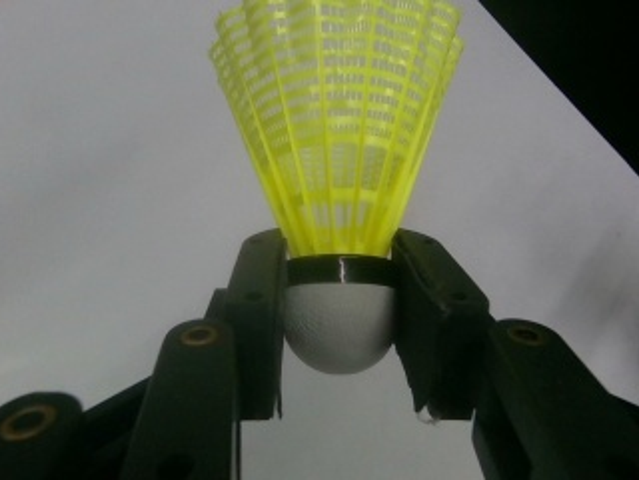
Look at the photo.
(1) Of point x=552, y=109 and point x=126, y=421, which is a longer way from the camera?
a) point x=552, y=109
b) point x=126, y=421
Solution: a) point x=552, y=109
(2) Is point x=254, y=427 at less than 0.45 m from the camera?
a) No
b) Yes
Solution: b) Yes
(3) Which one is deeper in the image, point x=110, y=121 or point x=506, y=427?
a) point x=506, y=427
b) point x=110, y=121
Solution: b) point x=110, y=121
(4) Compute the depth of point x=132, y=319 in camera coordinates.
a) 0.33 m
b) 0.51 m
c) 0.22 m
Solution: c) 0.22 m
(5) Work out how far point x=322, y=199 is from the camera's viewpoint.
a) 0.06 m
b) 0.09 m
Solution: b) 0.09 m
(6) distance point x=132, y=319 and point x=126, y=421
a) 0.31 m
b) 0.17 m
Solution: b) 0.17 m
